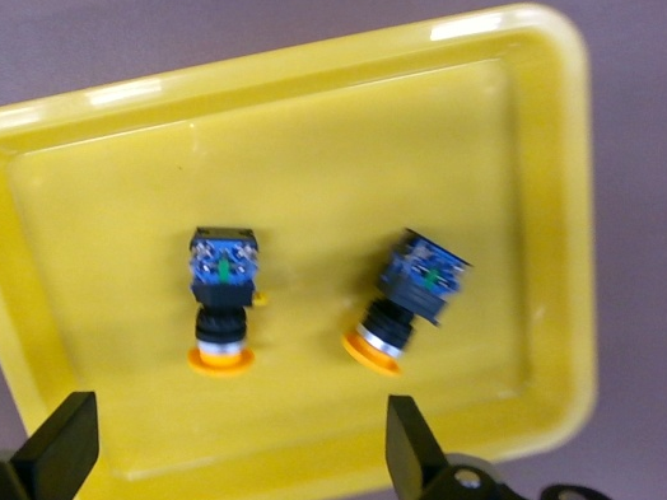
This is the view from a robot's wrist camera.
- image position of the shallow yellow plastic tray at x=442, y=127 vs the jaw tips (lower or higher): Higher
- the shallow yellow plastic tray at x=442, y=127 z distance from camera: 28.1 cm
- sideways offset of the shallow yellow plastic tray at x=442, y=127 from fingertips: Right by 10.5 cm
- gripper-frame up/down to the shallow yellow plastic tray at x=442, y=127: Up by 10.2 cm
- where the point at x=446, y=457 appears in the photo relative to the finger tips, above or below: Below
